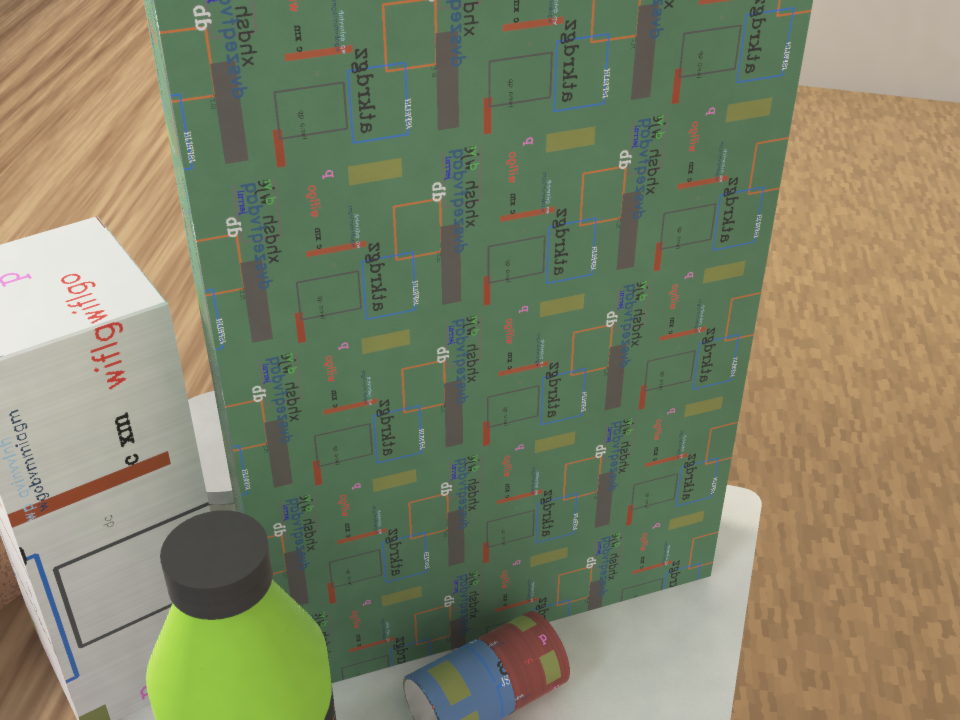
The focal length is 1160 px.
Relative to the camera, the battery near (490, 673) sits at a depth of 46.0 cm.
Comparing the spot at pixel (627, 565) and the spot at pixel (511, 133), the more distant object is the spot at pixel (627, 565).
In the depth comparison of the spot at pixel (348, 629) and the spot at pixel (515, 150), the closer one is the spot at pixel (515, 150).
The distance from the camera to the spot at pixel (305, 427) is 40.6 cm.
